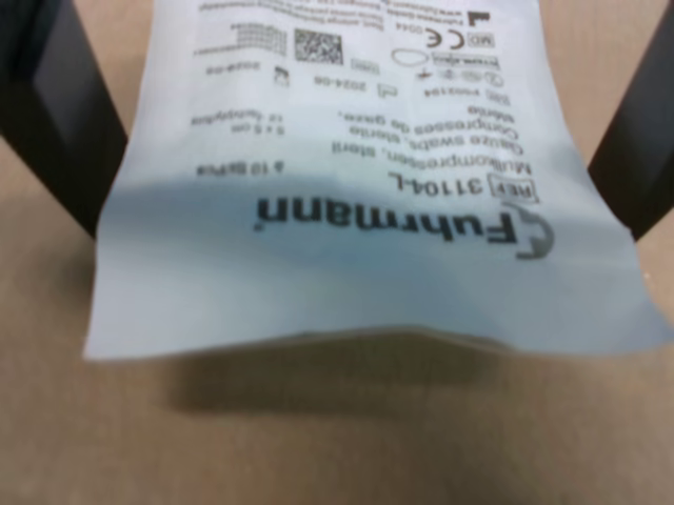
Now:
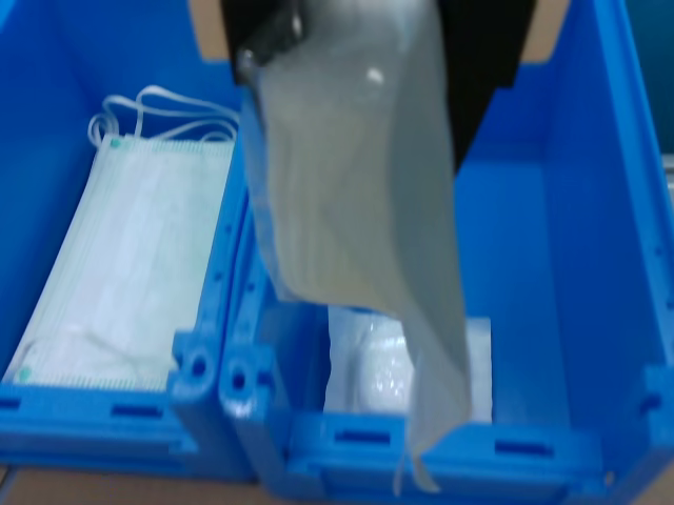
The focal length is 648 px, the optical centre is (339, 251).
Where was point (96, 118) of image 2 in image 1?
out of view
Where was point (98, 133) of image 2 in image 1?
out of view
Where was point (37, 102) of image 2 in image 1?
out of view
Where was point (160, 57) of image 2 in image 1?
out of view
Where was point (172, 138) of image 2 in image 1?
out of view
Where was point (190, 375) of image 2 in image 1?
out of view
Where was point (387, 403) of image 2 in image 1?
out of view
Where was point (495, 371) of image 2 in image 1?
out of view
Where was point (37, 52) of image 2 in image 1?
out of view
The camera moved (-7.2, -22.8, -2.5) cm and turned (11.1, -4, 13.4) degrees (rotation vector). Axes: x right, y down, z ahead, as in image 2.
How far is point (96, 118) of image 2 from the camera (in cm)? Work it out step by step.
Same point in image 1: out of view, so can't triangulate
Estimated depth ≈ 41.1 cm
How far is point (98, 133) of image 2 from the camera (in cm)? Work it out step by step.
Same point in image 1: out of view, so can't triangulate
Estimated depth ≈ 41.3 cm
